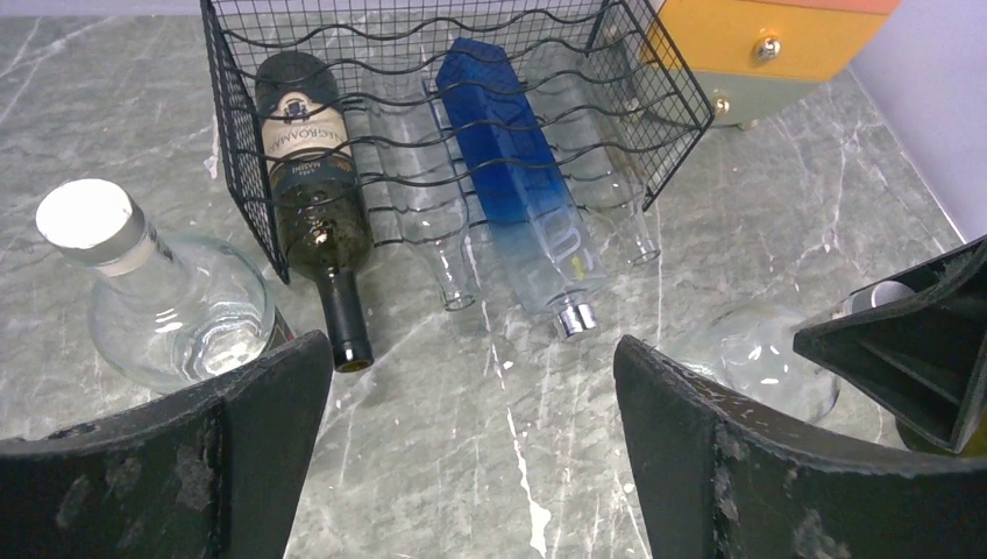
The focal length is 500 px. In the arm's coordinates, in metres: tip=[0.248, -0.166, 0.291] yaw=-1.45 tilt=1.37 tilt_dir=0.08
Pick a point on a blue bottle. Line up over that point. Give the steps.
Blue bottle: pixel (546, 249)
Where the gripper would land: (414, 464)
Error right in the image ≈ 0.089 m
Error up in the image ≈ 0.157 m
Image right, in the arm's axes = (cos(yaw), sin(yaw)) = (cos(-1.45), sin(-1.45)) = (0.121, -0.993)
Image up, in the arm's axes = (-sin(yaw), cos(yaw)) = (0.993, 0.121)
Move = error right × image right + error up × image up = 0.089 × (0.121, -0.993) + 0.157 × (0.993, 0.121) = (0.167, -0.069) m
Target = tip + move = (0.248, -0.166) + (0.167, -0.069) = (0.415, -0.235) m
Length of the move = √(0.167² + (-0.069)²) = 0.181 m
Already lined up (within 0.02 m)? 0.181 ≥ 0.02, so no
